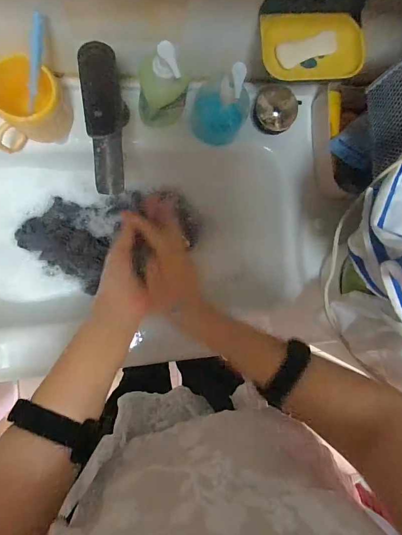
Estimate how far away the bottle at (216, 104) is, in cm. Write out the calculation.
Opposite edges: (244, 63), (201, 141)
Physical span ≈ 13.6 cm
Span in the image = sqrt((244 - 201)^2 + (141 - 63)^2) = 89 px
Focal length ≈ 320 px
Distance from the camera = focal length * physical span / span in the image = 320 * 13.6 / 89 = 48.9 cm
